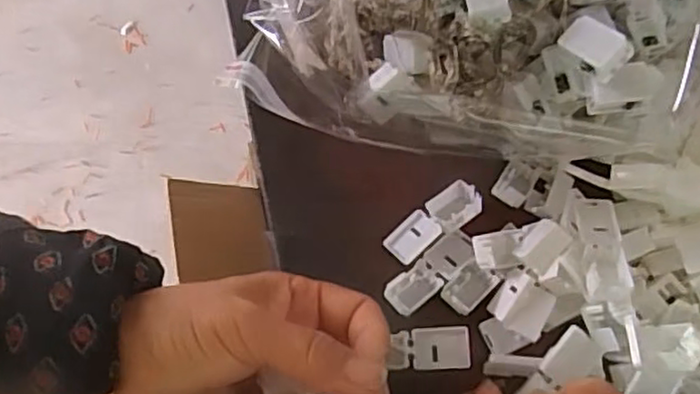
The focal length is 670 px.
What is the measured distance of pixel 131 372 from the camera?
26.1cm

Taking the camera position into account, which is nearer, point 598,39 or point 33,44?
point 598,39

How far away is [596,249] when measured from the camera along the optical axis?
1.071 feet

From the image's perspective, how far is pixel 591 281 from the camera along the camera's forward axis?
318 mm

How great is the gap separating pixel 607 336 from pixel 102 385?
0.229m

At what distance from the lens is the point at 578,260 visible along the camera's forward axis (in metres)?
0.323

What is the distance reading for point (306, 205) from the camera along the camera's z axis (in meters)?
0.369

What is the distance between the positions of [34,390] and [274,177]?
0.167m

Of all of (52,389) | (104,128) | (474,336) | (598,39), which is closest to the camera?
(52,389)

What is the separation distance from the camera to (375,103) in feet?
1.071

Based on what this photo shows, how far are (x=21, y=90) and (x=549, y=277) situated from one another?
3.752 ft

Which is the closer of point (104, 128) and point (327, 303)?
point (327, 303)

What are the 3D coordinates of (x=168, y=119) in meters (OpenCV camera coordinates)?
(-0.322, -0.137, 1.188)

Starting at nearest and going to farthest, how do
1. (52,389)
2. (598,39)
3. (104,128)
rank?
(52,389) → (598,39) → (104,128)

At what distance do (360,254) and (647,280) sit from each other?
0.146 metres

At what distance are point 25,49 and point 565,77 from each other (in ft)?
3.900

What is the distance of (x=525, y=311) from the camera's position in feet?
1.067

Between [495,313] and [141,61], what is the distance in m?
1.056

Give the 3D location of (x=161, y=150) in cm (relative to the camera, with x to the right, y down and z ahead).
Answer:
(-32.7, -8.1, 116.5)

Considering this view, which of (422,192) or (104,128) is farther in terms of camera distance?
(104,128)

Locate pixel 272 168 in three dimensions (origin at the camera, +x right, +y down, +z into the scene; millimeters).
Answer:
(-44, -16, 379)

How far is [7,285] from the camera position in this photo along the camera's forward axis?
0.275 metres

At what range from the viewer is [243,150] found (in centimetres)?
114.9
